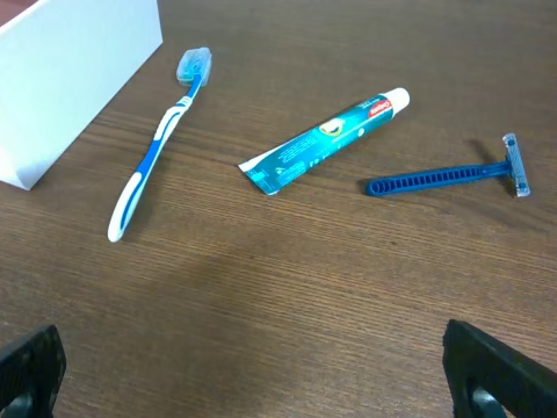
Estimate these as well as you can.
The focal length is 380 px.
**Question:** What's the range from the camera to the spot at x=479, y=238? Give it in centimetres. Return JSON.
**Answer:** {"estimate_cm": 25.1}

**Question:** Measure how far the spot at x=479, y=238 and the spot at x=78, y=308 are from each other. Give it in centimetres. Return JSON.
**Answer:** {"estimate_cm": 24.5}

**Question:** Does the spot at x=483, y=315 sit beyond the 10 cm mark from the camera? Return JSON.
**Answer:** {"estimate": true}

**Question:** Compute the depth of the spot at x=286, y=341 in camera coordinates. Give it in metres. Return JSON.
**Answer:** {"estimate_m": 0.199}

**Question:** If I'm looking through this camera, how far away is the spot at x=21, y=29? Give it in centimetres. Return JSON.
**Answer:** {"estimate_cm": 18.7}

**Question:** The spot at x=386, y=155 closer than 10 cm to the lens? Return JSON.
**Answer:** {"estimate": false}

